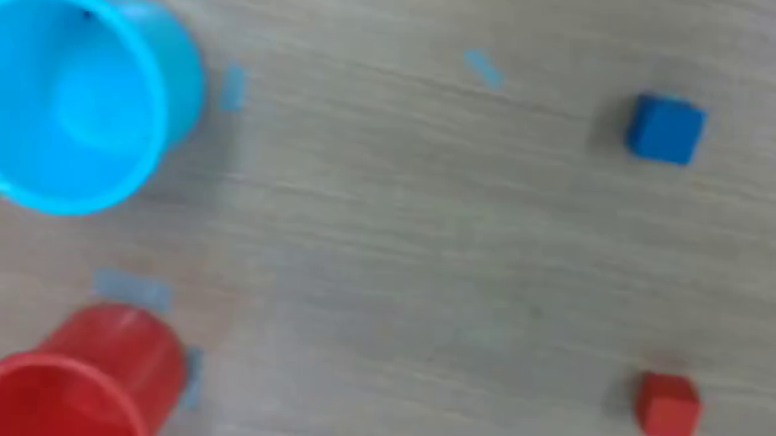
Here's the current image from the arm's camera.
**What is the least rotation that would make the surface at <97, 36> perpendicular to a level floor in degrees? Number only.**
87

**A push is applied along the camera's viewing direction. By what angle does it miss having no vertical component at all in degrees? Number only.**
69

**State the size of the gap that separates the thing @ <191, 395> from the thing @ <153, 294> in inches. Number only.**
1

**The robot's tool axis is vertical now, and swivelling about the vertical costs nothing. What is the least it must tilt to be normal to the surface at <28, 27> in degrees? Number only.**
83

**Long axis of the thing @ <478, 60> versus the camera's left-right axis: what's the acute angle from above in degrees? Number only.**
43

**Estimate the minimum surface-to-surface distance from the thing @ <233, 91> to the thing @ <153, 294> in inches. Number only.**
4

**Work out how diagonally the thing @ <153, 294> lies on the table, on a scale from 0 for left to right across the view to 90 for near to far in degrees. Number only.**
16

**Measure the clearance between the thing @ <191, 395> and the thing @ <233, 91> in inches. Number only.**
6

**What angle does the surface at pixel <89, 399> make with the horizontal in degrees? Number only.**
6

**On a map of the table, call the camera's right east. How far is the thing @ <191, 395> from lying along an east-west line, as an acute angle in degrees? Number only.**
78

